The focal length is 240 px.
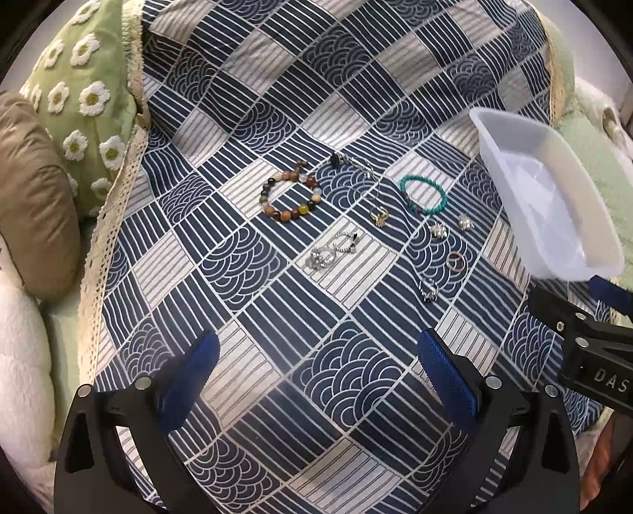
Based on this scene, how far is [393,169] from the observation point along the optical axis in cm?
27.4

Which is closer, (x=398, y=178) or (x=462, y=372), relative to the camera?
(x=462, y=372)

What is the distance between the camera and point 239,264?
23.6cm

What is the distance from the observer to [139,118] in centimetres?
24.0

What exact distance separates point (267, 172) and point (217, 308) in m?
0.178

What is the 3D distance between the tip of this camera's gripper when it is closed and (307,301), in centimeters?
8.6

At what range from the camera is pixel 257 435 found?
0.165 metres

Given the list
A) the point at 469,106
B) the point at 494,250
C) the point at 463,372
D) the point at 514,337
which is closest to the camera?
the point at 463,372

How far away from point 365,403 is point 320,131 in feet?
1.104

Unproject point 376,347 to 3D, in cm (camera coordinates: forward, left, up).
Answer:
(19.4, -5.2, -7.1)

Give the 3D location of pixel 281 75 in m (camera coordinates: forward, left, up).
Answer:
(0.253, 0.045, 0.252)

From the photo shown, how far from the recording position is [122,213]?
0.809ft

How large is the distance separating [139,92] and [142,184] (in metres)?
0.145

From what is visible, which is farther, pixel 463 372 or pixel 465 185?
pixel 465 185

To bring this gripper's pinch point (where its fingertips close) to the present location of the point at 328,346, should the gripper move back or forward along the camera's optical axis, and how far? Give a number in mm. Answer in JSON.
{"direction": "forward", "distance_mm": 66}

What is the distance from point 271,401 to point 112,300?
23.2 centimetres

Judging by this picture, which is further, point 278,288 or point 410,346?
point 278,288

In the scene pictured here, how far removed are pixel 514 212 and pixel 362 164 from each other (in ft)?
0.649

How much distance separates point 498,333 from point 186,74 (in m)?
0.496

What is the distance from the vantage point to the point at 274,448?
0.160 metres

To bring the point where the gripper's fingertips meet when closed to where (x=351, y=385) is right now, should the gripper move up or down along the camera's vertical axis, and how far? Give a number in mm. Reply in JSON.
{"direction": "down", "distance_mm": 66}

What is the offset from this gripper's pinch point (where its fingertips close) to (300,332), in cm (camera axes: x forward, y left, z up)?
(7.3, 1.2, -2.4)

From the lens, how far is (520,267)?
21.1cm

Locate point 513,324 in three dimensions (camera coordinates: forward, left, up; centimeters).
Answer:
(18.6, -20.6, -6.3)

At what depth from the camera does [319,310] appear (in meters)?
0.211

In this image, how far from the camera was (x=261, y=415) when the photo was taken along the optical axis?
17.3 cm

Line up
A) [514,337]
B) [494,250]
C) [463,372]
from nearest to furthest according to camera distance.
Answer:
[463,372] < [514,337] < [494,250]
